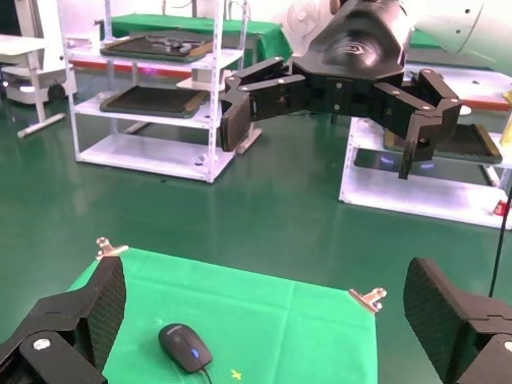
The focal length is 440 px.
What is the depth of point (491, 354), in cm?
10.0
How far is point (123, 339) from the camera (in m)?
0.740
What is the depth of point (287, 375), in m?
0.695
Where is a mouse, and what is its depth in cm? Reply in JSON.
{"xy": [183, 345], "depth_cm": 69.7}
